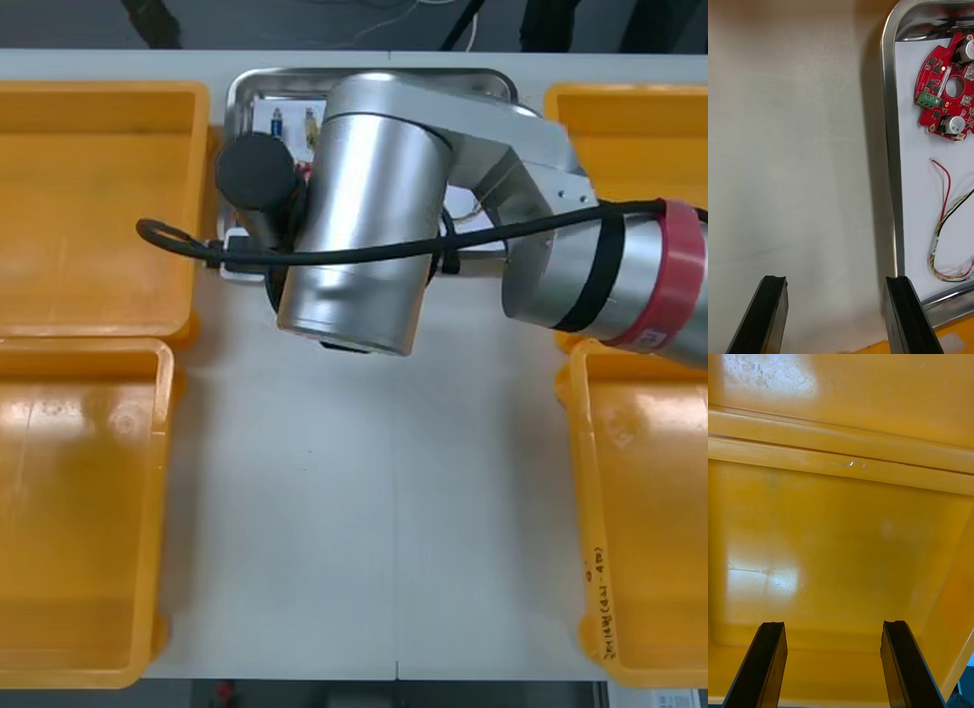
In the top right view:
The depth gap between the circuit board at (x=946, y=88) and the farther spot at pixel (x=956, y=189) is 4.4 centimeters.
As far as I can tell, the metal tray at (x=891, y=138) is 19.1 centimeters from the camera.
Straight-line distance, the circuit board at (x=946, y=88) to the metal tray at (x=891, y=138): 7.6 centimeters.
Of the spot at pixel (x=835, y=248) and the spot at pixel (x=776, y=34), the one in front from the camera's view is the spot at pixel (x=776, y=34).
